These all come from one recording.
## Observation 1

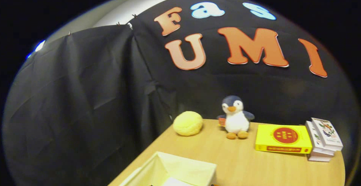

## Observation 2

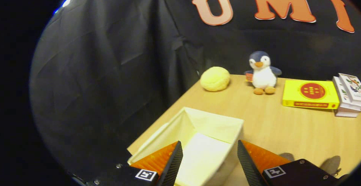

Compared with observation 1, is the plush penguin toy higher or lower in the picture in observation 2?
higher
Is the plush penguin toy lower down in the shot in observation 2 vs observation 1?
no
